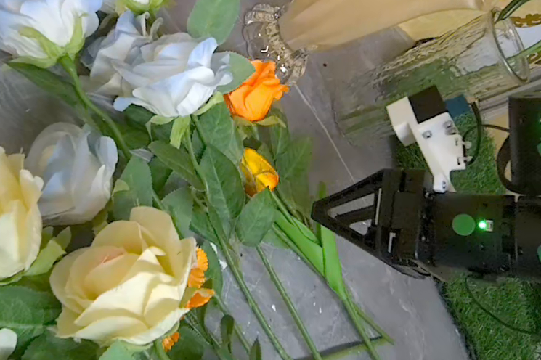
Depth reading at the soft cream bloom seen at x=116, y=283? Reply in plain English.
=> From the look of it, the soft cream bloom seen at x=116, y=283 is 9.6 inches from the camera.
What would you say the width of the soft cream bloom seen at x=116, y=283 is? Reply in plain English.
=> A grasp on the soft cream bloom seen at x=116, y=283 requires a jaw opening of about 2.8 inches.
